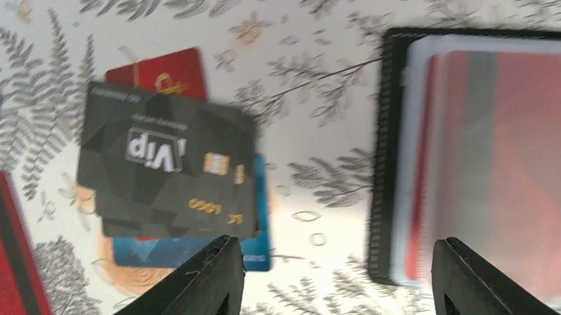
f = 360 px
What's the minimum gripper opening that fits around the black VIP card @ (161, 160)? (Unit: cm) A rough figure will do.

6 cm

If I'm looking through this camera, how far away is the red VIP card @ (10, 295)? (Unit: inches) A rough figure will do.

8 in

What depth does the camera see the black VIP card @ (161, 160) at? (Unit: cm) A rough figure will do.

17 cm

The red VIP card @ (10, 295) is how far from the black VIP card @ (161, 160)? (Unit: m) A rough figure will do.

0.13 m

